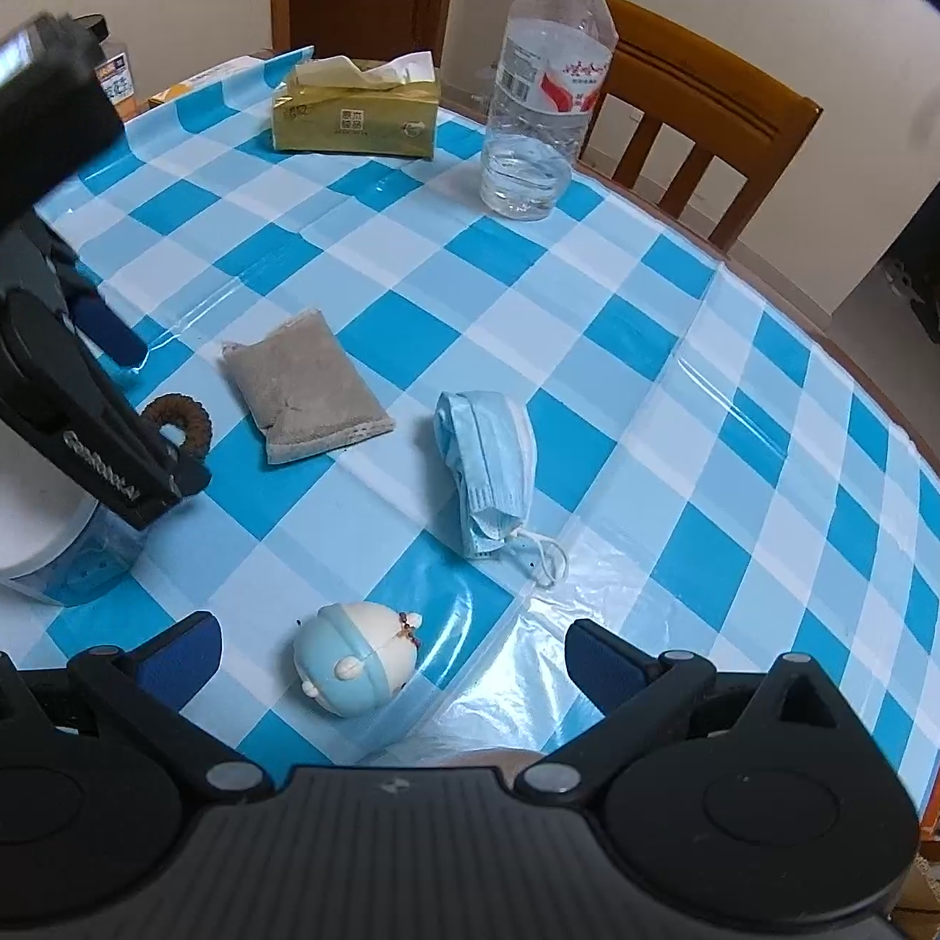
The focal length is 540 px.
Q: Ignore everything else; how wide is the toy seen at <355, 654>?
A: 47 mm, roughly.
